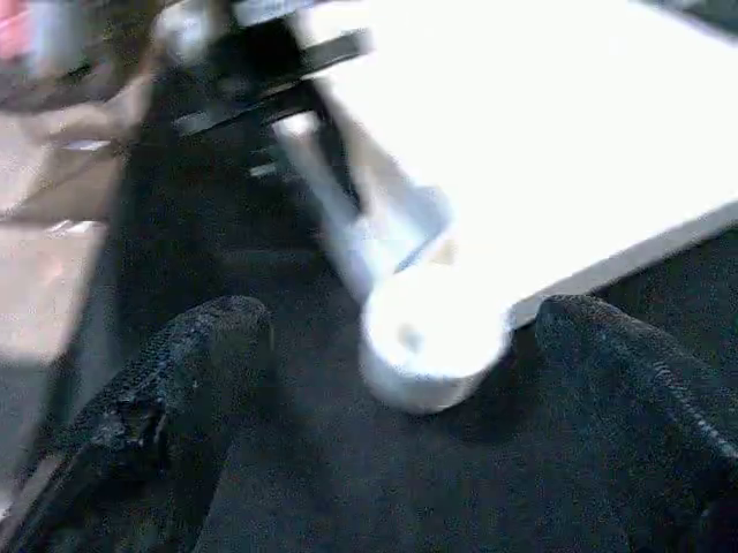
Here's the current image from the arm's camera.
Camera-to-pixel [324, 232] range (centimeters)? Digits only. Answer: 27.0
What distance separates pixel [258, 288] from the camera (centimeters)? Digits only. Answer: 23.5
Based on this photo, what's the distance between pixel [437, 410] and pixel [248, 442] (centimeters)? Digits only. Answer: 8.3
How far away does pixel [566, 444] sit from the point where this was shot (centimeters)? Digits only. Answer: 20.1
What distance is pixel [248, 442] from the camera at (centimeters)? Digits only. Answer: 18.6
Checking: how far is pixel [437, 410] from my camera right now (centimeters)? Digits only. Answer: 20.5
